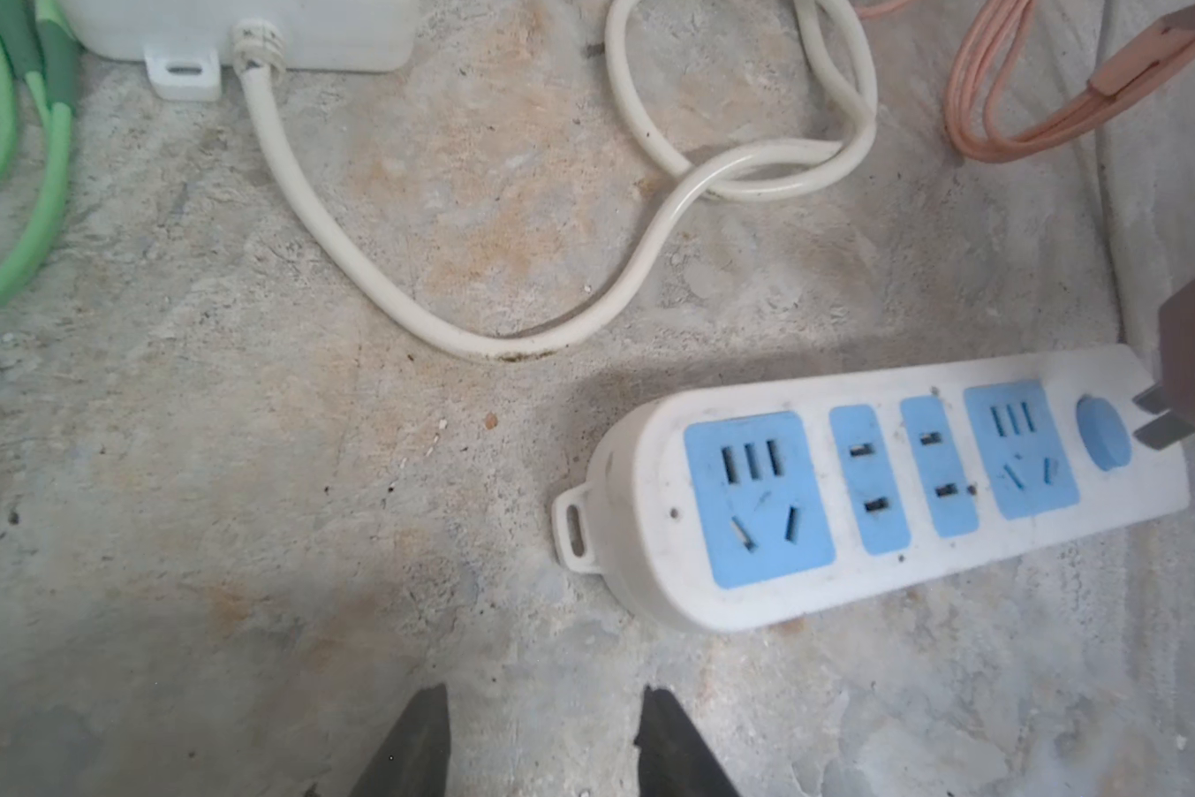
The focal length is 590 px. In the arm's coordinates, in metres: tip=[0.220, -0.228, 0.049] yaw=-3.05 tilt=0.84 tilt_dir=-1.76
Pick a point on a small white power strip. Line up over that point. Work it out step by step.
Small white power strip: pixel (763, 504)
Going straight down, the gripper lands at: (480, 684)
Gap right in the image: about 0.059 m
Gap up in the image: about 0.036 m
Image right, in the arm's axes = (cos(yaw), sin(yaw)) = (cos(-3.05), sin(-3.05)) = (-0.996, -0.091)
Image up, in the arm's axes = (-sin(yaw), cos(yaw)) = (0.091, -0.996)
Move = gap right * image right + gap up * image up = 0.059 * (-0.996, -0.091) + 0.036 * (0.091, -0.996) = (-0.055, -0.041) m
Goal = tip + move = (0.220, -0.228) + (-0.055, -0.041) = (0.165, -0.269) m
Distance to move = sqrt((-0.055)^2 + (-0.041)^2) = 0.069 m
Already lined up (within 0.02 m)? 0.069 >= 0.02, so no
